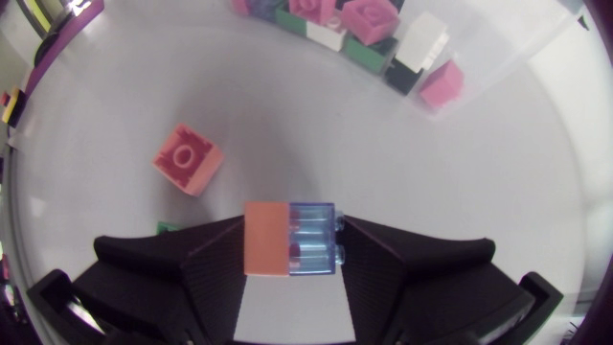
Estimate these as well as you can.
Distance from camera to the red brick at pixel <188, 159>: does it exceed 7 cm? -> yes
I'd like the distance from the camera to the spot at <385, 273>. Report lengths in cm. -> 6.1
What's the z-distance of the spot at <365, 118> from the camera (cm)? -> 14.7
